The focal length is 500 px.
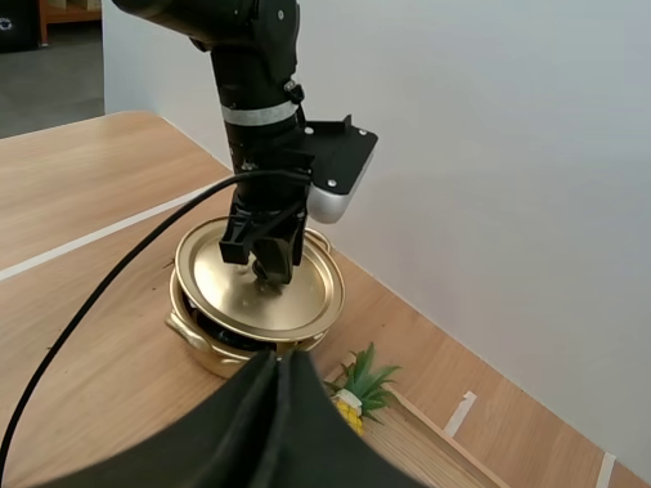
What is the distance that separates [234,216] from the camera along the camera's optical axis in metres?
0.41

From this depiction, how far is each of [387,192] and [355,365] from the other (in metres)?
0.22

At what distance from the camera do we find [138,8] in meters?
0.28

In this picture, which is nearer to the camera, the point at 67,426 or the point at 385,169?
the point at 67,426

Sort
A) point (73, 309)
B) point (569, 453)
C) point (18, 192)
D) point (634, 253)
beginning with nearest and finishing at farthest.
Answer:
point (634, 253), point (73, 309), point (569, 453), point (18, 192)

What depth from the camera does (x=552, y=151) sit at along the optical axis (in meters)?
0.48

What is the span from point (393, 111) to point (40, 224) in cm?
42.8

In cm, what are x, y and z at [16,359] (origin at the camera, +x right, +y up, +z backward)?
(-28.1, -10.5, -45.9)

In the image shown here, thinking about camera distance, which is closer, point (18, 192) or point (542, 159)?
point (542, 159)

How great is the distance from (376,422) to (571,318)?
239mm

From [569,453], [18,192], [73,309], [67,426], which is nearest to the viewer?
[67,426]

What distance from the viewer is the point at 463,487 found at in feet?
1.57

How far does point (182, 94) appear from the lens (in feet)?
2.53

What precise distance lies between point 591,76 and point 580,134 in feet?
0.17

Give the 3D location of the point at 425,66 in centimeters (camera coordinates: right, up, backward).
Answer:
(10.5, 18.8, -51.9)

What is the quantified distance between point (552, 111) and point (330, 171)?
0.786 feet

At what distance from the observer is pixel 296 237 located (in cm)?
44.3

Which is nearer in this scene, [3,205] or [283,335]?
[283,335]

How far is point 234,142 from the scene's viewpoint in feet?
1.27

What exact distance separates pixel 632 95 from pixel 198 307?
1.371 ft

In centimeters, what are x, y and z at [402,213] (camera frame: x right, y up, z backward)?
(9.4, 3.8, -61.1)

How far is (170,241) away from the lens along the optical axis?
626 mm

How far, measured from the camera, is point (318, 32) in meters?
0.58
